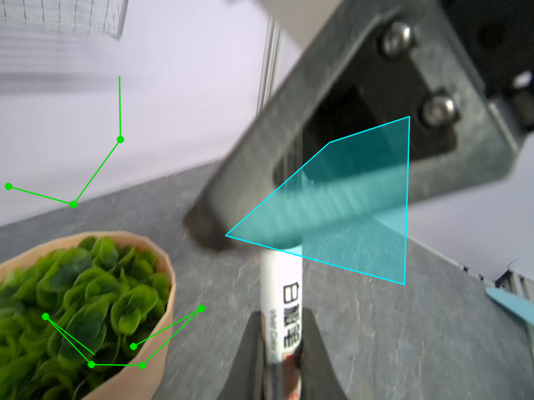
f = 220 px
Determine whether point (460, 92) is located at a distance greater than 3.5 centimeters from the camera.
yep
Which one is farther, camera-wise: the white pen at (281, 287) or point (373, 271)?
point (373, 271)
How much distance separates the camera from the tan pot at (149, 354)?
approximately 16.2 centimeters
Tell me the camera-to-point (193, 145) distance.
approximately 59.0 centimeters
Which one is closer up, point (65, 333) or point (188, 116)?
point (65, 333)
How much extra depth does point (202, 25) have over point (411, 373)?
approximately 20.2 centimeters
